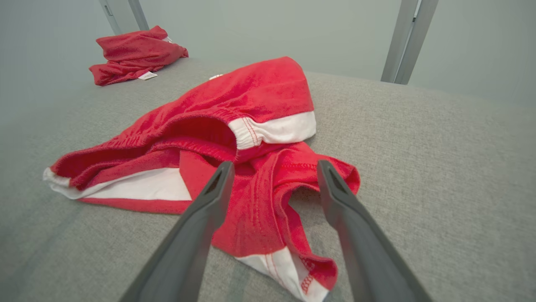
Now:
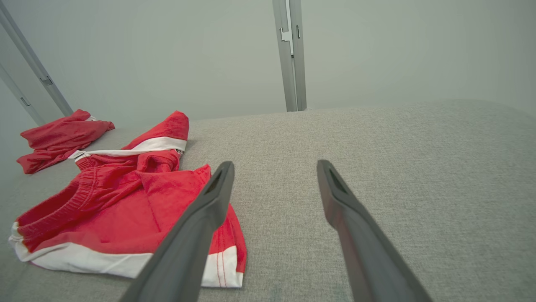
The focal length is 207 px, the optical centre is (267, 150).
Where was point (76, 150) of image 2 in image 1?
[147, 71]
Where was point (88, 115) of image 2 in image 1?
[165, 34]
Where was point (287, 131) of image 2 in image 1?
[416, 112]
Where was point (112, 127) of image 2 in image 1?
[186, 55]
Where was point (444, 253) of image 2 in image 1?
out of view
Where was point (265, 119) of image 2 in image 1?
[375, 86]
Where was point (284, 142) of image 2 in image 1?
[414, 130]
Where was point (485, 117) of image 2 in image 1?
out of view
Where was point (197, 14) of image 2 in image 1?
out of view
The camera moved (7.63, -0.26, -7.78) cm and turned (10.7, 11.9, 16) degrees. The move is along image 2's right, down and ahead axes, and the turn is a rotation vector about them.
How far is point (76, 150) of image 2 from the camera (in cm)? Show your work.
Same point in image 1: (147, 71)
Lens distortion: too large to triangulate
Estimated depth ≈ 44.2 cm
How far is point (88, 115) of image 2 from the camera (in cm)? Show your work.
Same point in image 1: (165, 34)
Lens distortion: too large to triangulate
Estimated depth ≈ 50.3 cm
